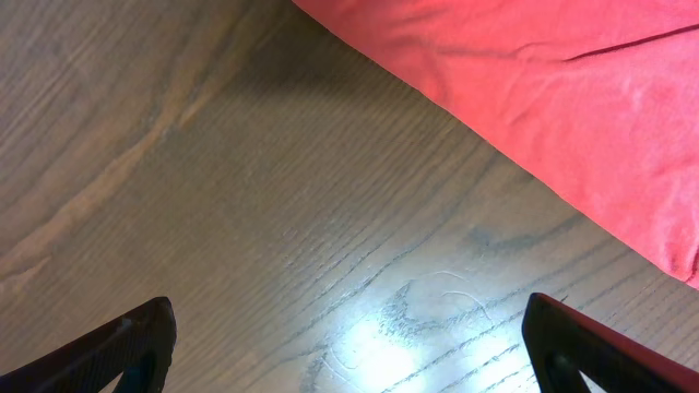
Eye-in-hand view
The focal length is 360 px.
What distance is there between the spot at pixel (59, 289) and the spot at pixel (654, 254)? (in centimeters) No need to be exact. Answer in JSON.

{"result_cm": 40}

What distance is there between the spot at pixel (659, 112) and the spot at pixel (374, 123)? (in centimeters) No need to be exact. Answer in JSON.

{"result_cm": 17}

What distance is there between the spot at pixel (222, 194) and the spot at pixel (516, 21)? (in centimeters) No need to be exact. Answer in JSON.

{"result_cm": 21}

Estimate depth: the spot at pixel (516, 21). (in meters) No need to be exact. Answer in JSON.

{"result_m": 0.21}

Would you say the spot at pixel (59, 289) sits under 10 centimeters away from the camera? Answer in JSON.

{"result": false}

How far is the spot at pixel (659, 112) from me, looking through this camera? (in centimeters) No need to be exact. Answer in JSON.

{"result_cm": 21}

